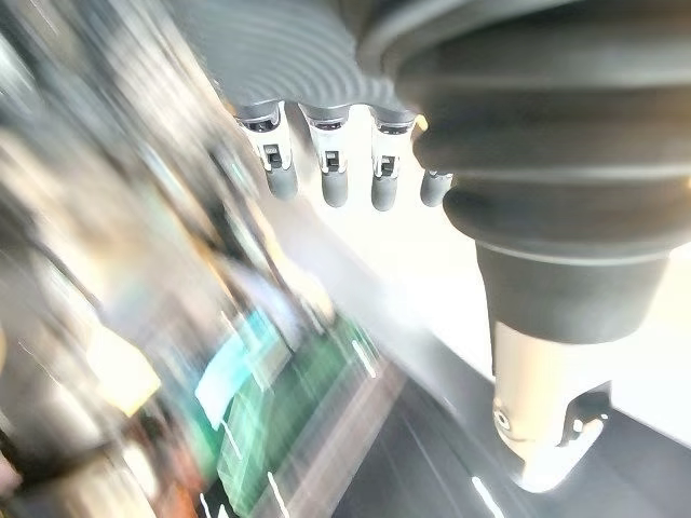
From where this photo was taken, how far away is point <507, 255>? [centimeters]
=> 9.0 cm
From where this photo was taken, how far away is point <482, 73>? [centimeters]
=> 6.5 cm
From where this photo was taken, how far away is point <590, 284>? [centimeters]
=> 8.3 cm
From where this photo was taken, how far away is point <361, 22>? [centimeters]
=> 8.0 cm
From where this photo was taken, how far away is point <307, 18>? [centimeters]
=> 8.5 cm
